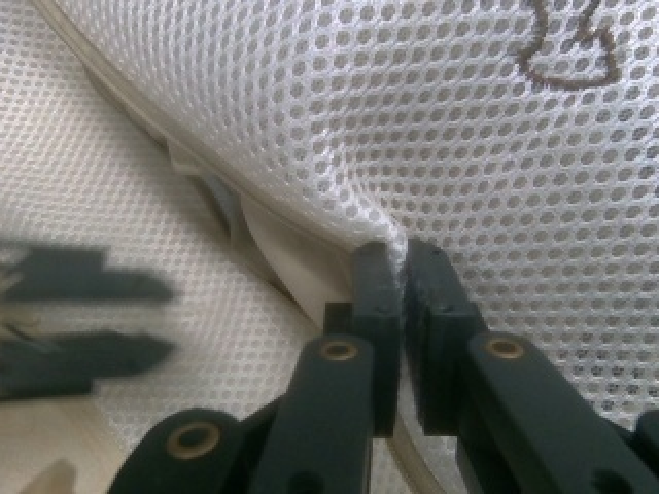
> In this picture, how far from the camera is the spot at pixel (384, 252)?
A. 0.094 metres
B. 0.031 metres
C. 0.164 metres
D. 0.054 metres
A
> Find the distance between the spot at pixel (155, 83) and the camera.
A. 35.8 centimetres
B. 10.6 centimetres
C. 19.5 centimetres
B
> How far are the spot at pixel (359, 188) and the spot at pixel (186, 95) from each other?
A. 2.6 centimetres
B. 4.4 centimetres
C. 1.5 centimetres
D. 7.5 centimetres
B
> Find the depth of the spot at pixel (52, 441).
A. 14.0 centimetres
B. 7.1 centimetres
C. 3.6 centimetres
A
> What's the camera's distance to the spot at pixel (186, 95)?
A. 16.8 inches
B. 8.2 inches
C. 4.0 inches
C
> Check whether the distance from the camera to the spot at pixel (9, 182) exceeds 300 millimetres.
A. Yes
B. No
B
